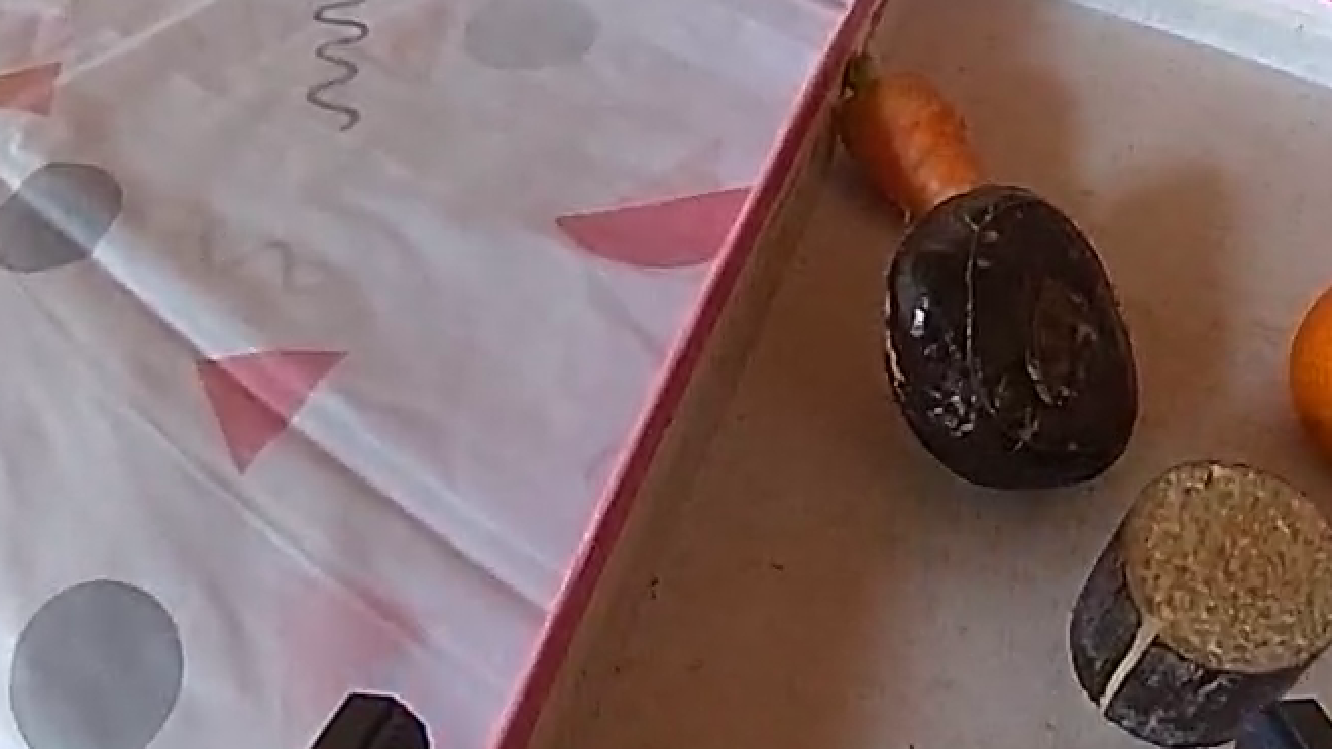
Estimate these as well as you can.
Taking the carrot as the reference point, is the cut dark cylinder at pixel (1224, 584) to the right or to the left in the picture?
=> right
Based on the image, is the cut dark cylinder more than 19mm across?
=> yes
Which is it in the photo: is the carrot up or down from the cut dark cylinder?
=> up
